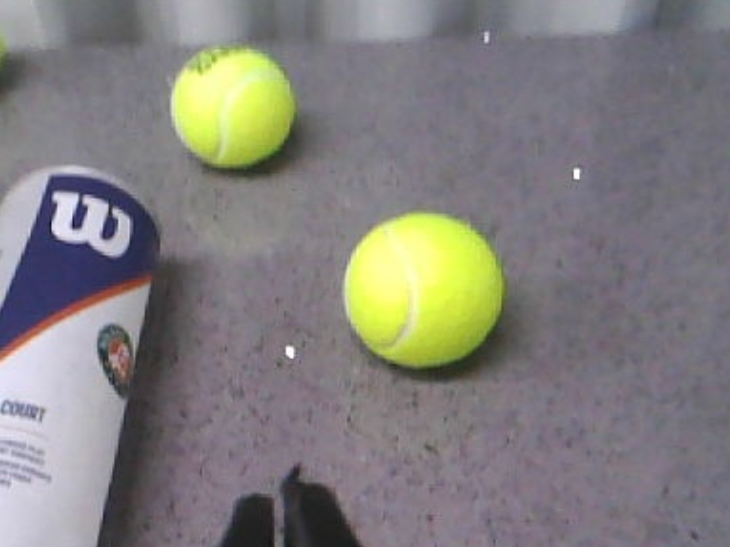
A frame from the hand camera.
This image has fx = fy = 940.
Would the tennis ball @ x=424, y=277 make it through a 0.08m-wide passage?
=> yes
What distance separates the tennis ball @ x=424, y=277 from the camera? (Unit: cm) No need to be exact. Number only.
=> 37
